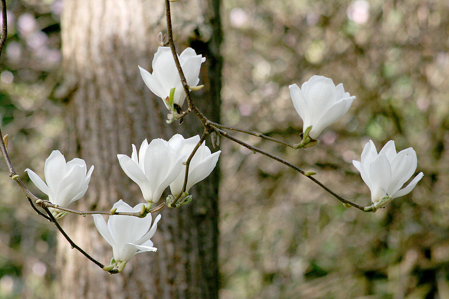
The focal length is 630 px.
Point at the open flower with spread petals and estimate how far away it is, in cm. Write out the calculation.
Position in the image: (127, 232)
Edges: (113, 205), (141, 251)
Apparent span = √((141 - 113)² + (251 - 205)²) = 54 px
Physical span ≈ 6.8 cm
Depth = focal length × physical span / apparent span = 630 × 6.8 / 54 = 79.3 cm
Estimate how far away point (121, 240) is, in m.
0.799
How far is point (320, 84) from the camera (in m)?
0.777
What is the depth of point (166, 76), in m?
0.799
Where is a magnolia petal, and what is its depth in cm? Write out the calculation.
Position in the image: (157, 162)
Edges: (153, 190), (160, 138)
Apparent span = √((160 - 153)² + (190 - 138)²) = 52 px
Physical span ≈ 6.3 cm
Depth = focal length × physical span / apparent span = 630 × 6.3 / 52 = 76.3 cm
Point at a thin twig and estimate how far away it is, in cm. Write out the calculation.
Position in the image: (290, 165)
Edges: (216, 128), (370, 210)
Apparent span = √((370 - 216)² + (210 - 128)²) = 174 px
Physical span ≈ 20.9 cm
Depth = focal length × physical span / apparent span = 630 × 20.9 / 174 = 75.7 cm
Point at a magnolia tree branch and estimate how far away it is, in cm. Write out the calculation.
Position in the image: (256, 134)
Edges: (207, 122), (302, 146)
Apparent span = √((302 - 207)² + (146 - 122)²) = 98 px
Physical span ≈ 11.8 cm
Depth = focal length × physical span / apparent span = 630 × 11.8 / 98 = 75.9 cm
